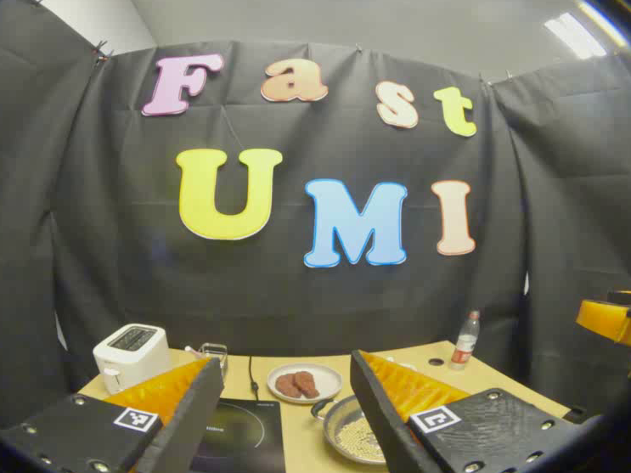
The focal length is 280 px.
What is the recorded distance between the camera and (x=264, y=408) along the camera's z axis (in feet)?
1.605

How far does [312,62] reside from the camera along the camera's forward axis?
0.851 m

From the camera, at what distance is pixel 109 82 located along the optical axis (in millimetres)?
725

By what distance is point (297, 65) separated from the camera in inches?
33.25

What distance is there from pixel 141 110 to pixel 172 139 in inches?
8.85

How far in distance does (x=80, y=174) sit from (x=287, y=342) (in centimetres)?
104.8

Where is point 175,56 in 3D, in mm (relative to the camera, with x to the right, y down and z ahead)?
(-556, -846, 771)

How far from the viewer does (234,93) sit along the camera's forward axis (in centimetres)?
81.4

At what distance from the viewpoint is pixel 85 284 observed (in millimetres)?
721

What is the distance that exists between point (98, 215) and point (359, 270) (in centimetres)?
94.4

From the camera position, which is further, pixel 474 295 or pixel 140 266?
pixel 474 295

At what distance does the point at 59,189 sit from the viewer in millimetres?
691

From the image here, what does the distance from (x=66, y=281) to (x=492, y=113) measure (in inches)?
80.90

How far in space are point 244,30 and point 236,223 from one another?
1.264 metres

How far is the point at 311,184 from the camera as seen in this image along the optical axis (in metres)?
0.854

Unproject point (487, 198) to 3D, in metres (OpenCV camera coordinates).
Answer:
(0.735, -0.170, 0.973)

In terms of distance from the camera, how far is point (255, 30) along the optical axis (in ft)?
3.437

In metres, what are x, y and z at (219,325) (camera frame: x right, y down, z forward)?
(-0.311, 0.342, 0.819)

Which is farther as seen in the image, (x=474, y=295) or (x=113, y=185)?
(x=474, y=295)

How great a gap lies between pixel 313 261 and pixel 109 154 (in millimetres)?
867
